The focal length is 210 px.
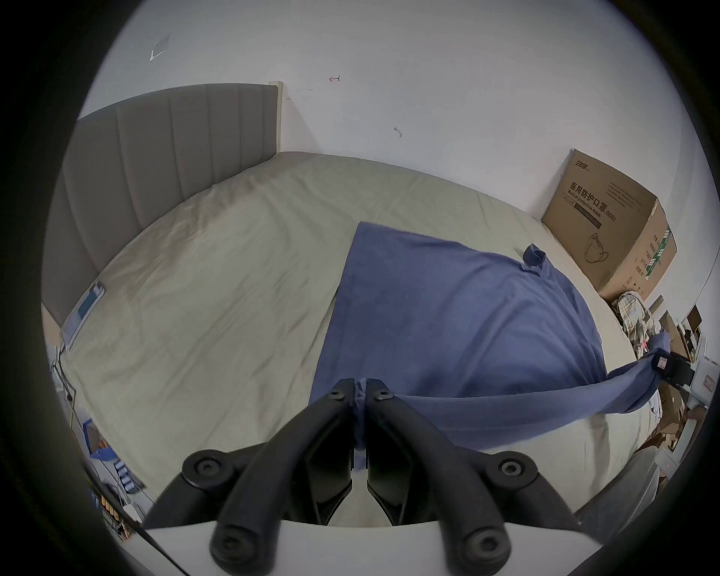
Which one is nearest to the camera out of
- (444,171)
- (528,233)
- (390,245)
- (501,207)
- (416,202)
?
(390,245)

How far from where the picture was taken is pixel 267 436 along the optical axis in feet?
0.502

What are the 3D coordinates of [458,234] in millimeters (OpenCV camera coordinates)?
(241, -134, 477)

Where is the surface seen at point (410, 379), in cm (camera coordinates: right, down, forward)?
(5.4, 10.0, 21.6)

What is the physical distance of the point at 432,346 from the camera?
0.822 feet

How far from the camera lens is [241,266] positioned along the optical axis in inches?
11.79

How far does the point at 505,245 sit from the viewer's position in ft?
1.633

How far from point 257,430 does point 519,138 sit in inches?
51.92

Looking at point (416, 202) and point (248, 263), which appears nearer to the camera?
point (248, 263)

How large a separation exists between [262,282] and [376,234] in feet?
0.757

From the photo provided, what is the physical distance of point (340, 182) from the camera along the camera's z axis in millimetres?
604

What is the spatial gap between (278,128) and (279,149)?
12.1 centimetres

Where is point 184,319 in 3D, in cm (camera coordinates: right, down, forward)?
(-23.5, 4.1, 21.9)

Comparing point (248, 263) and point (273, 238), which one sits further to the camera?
point (273, 238)

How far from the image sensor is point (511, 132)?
655 millimetres

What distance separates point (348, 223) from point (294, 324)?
0.258 m

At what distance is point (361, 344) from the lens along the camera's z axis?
0.240m

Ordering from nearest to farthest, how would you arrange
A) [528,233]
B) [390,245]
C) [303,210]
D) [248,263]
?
1. [248,263]
2. [390,245]
3. [303,210]
4. [528,233]

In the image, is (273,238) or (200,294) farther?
(273,238)

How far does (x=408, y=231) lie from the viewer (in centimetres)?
43.3

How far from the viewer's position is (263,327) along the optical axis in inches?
9.28

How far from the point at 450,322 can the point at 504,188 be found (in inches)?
40.51

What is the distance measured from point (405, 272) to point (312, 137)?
3.125ft
